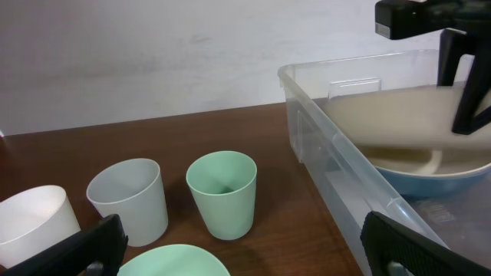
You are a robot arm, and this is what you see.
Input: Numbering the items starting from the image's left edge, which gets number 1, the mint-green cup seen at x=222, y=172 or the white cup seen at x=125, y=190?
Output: the white cup
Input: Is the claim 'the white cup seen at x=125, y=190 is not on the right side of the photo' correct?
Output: yes
